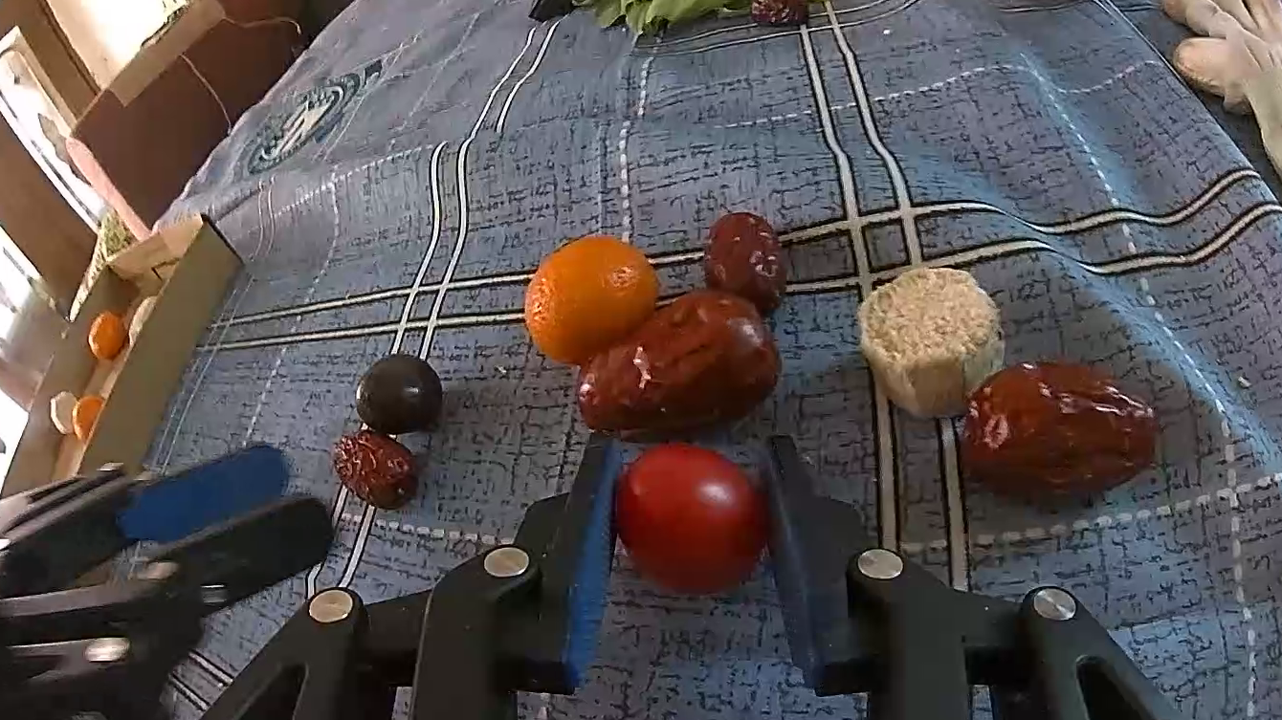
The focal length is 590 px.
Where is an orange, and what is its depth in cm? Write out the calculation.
Location: (589, 296)
Edge pixels: (529, 332), (646, 259)
Size in pixels = √((646 - 529)² + (332 - 259)²) = 138 px
Real size ≈ 3.5 cm
Distance = focal length · real size / size in pixels = 590 · 3.5 / 138 = 15.0 cm
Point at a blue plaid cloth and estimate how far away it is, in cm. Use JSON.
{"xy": [1030, 145], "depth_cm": 15.9}
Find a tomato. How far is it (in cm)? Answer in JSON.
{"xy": [691, 516], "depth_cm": 9.9}
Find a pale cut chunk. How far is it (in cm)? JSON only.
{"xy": [930, 331], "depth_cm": 11.4}
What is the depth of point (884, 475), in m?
0.119
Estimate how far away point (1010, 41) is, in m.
0.191
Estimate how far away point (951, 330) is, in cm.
11.2
